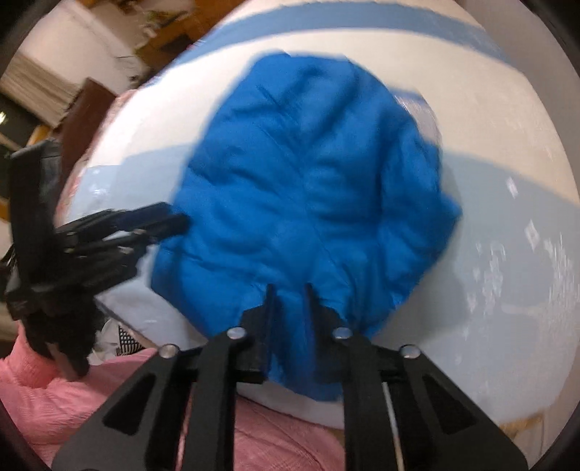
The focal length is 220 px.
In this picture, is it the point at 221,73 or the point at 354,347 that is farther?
the point at 221,73

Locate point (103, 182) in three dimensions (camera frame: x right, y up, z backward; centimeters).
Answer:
(-49.9, 15.4, -42.3)

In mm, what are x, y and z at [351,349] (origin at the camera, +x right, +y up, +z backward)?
(21, -38, -68)

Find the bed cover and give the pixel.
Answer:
(508,253)

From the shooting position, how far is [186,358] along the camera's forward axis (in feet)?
0.220

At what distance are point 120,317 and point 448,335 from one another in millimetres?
441

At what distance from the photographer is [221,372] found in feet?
0.188

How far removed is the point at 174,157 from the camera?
12.14 inches

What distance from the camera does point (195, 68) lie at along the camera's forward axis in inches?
15.31

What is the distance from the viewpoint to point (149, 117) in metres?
0.396

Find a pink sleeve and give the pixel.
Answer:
(72, 399)

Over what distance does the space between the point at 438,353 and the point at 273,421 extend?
175 millimetres

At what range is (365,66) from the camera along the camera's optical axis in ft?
0.802

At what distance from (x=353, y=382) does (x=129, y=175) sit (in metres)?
0.494

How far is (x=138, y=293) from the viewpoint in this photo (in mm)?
265

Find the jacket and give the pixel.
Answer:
(308, 180)

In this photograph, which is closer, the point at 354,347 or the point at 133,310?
the point at 354,347

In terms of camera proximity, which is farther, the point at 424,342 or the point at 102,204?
the point at 102,204

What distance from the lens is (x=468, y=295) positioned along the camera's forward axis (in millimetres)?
151

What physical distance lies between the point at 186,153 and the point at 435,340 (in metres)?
0.394
